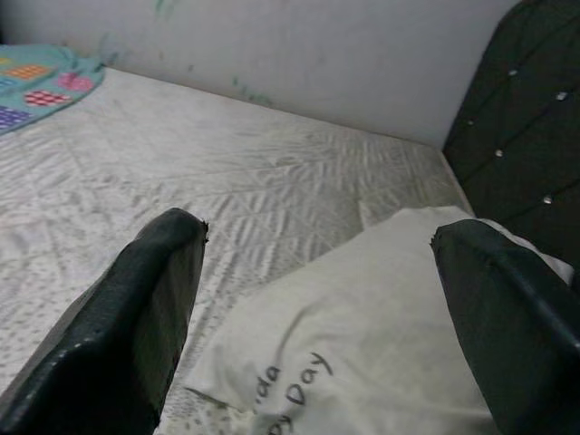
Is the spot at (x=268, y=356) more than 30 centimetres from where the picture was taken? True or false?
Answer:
True
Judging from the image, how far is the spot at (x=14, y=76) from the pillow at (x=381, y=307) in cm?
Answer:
135.3
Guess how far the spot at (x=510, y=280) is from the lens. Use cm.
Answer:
7.0
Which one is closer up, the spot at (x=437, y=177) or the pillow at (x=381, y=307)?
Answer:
pillow at (x=381, y=307)
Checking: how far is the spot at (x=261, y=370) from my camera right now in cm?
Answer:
41.2
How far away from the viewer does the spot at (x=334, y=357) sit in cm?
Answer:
39.9
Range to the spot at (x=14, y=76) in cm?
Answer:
118.9
